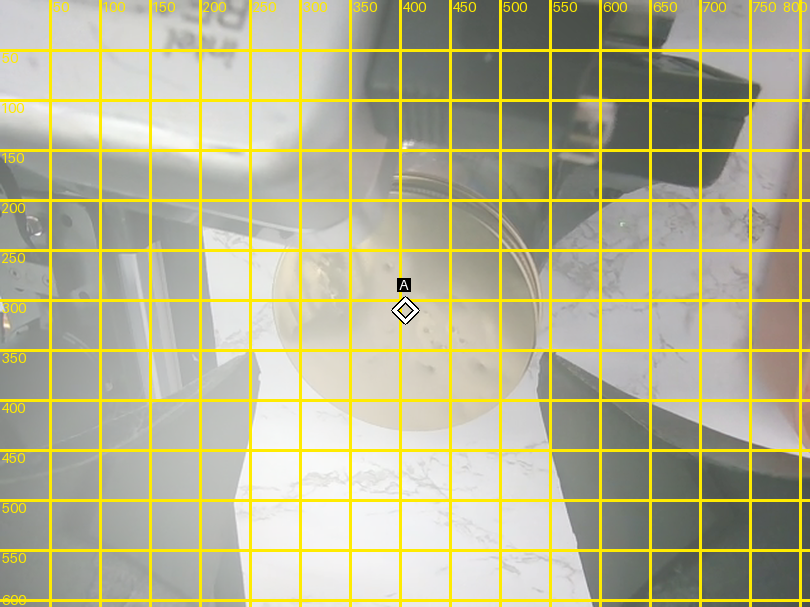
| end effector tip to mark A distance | 2 centimetres |
